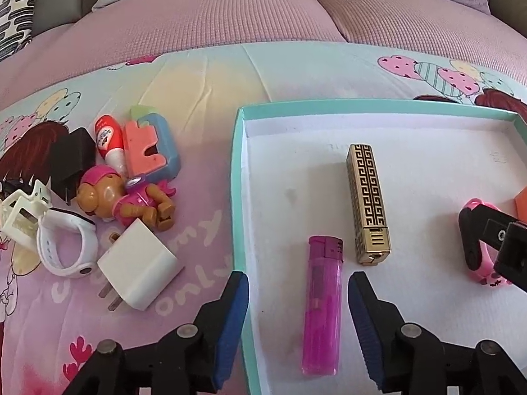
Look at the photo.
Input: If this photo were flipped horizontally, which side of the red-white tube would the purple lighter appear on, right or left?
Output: Left
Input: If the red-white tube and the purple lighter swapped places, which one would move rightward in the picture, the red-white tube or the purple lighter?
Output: The red-white tube
